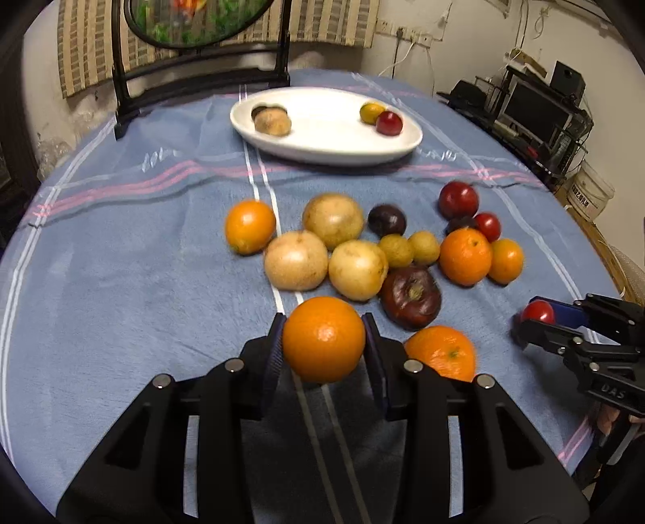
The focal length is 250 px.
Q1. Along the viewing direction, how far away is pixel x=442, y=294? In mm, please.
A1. Somewhere near 168 mm.

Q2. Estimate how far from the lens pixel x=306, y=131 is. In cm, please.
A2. Maybe 29.9 cm.

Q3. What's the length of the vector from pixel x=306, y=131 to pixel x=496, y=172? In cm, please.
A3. My estimate is 29.8 cm.

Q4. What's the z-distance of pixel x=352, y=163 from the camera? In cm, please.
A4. Depth: 23.3 cm.

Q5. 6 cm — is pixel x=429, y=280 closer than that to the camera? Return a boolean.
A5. False

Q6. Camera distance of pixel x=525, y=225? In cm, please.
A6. Roughly 24.1 cm.

